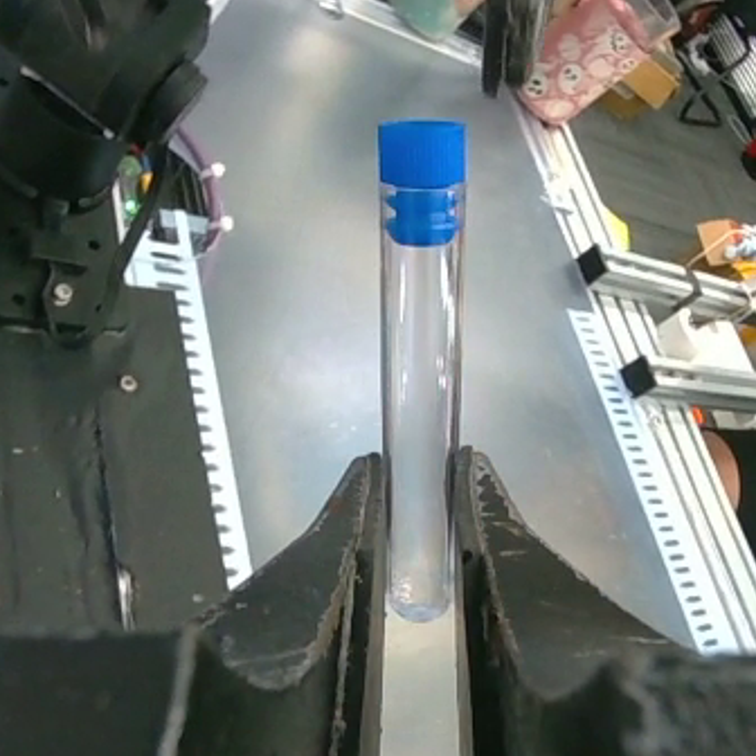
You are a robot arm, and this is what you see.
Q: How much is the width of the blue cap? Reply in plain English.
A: It measures about 1.2cm.
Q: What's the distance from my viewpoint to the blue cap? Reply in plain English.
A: Somewhere near 12.3cm.
